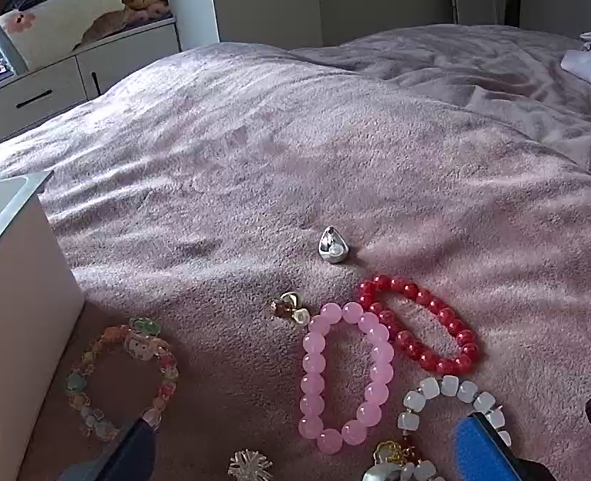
i need the depth for point (40, 279)
Use inches. Format: JSON
=> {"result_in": 8.6}
Please determine whether point (66, 458) is closer to the camera than point (438, 18). Format: JSON
=> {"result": true}
3 inches — is the small silver snowflake brooch seen at (250, 470) closer than that to the camera? Format: JSON
=> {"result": false}
is point (61, 315) further away than 6 inches from cam
Format: JSON
=> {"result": true}
For this image, determine the depth of point (554, 125). Use inches. Format: JSON
=> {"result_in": 16.6}
